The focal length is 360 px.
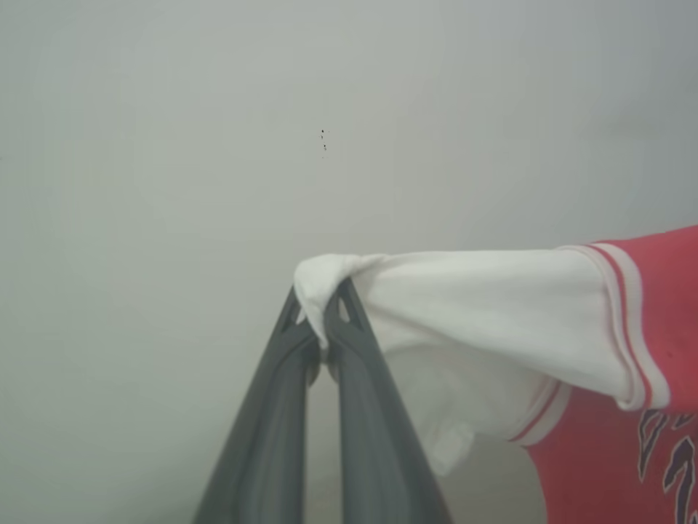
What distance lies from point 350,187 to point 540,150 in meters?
0.411

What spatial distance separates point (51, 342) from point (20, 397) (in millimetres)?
116

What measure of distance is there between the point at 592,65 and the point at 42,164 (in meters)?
1.036

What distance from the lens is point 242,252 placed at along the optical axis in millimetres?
614

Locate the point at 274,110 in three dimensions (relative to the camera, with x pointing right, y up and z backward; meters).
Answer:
(-0.125, 0.255, -0.584)

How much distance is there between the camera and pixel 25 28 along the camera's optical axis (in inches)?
16.16

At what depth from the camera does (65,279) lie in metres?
0.549

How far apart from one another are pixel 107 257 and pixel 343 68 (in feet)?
1.662

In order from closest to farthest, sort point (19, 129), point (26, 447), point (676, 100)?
point (19, 129)
point (26, 447)
point (676, 100)

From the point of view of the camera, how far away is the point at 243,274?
24.45 inches

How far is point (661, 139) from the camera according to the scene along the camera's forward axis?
2.641ft

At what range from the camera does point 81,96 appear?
1.636 ft

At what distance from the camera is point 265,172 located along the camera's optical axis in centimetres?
59.9

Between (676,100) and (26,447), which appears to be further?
(676,100)

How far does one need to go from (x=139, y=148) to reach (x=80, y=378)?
0.402 meters

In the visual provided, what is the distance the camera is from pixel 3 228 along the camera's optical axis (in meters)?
0.513

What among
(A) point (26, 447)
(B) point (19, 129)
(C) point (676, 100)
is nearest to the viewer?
(B) point (19, 129)

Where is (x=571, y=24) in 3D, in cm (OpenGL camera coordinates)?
(44.8, 47.9, -69.2)

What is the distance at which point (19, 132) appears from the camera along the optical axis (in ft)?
1.598

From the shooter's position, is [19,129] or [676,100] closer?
[19,129]

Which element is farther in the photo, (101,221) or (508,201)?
(508,201)

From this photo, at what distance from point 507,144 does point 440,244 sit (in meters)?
0.244

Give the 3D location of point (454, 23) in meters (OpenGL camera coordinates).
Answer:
(0.194, 0.438, -0.634)
